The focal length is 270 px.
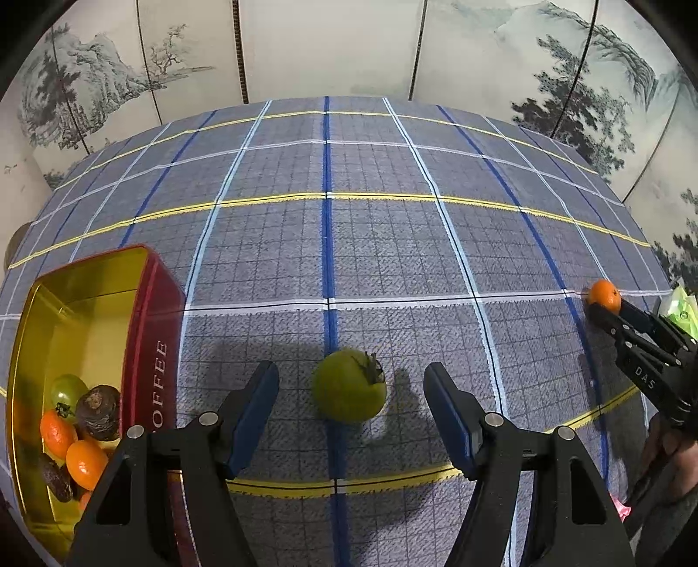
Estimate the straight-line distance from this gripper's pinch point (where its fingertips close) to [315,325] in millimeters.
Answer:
40

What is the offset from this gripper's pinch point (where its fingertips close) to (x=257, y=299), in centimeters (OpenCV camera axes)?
(-6.0, -3.2, 3.7)

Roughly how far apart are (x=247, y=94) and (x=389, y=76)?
1.369ft

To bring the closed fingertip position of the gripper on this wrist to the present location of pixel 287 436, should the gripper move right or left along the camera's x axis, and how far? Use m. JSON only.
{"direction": "left", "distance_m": 0.033}

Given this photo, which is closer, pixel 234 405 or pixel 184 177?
pixel 234 405

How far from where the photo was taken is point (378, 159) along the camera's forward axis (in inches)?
10.32

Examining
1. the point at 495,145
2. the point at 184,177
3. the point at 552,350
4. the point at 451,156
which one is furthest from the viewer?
the point at 495,145

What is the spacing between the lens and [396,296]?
0.574 feet

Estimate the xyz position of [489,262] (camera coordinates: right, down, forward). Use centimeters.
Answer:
(11.3, -2.6, 19.5)

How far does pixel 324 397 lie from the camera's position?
11.6cm

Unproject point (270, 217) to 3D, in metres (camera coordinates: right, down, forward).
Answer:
(-0.066, -0.064, 0.208)

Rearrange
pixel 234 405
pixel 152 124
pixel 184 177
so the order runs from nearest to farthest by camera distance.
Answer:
pixel 234 405
pixel 184 177
pixel 152 124

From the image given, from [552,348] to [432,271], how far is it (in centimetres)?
11.4

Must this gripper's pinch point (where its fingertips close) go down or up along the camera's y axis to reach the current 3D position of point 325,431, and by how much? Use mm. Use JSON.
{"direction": "down", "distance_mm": 37}

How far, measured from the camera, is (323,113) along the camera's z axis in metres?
0.33

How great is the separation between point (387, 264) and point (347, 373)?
97 millimetres

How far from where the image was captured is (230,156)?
26.2 cm

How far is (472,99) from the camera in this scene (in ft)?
1.91

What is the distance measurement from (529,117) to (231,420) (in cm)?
97.7

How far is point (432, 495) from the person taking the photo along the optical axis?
11.1 cm

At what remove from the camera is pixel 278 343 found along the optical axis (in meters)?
0.15

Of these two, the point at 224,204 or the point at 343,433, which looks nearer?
the point at 343,433

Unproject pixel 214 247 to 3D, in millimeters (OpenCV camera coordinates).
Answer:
(-107, -38, 190)

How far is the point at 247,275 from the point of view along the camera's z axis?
7.00 inches

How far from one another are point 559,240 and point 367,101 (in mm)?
368

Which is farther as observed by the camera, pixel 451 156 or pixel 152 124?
pixel 152 124

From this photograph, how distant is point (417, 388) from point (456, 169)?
247 millimetres
